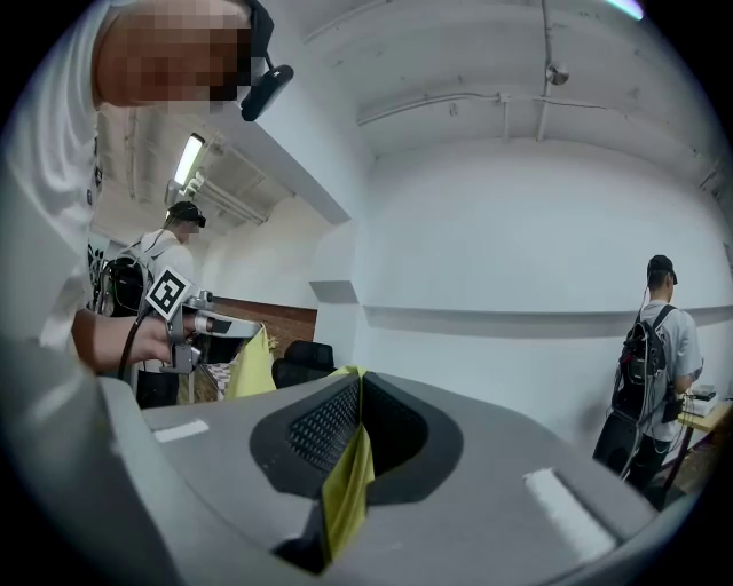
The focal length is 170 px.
At what distance from the camera does the spot at pixel (260,276) appear? around 2.20 m
Of the spot at pixel (229,163) and the spot at pixel (419,206), which one is farther from the camera? the spot at pixel (229,163)
The spot at pixel (270,183) is it farther from camera than the spot at pixel (371,330)? yes
